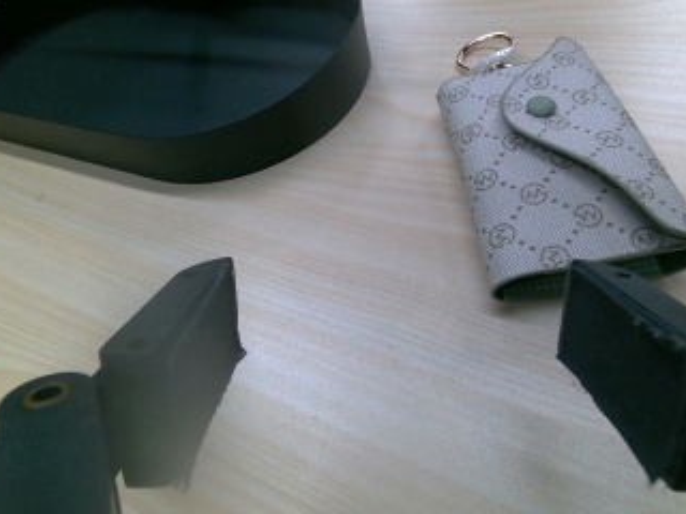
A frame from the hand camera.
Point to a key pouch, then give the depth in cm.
(x=569, y=208), 14.7 centimeters
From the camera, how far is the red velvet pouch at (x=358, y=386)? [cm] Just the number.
Can't see any red velvet pouch.
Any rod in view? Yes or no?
No.
